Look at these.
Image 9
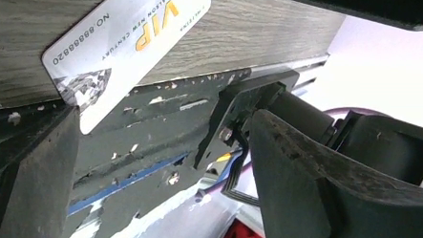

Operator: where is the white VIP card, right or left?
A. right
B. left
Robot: B
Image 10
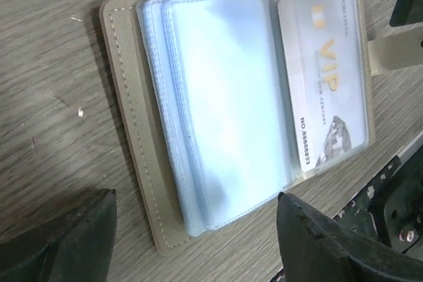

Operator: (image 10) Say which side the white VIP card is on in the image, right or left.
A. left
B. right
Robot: B
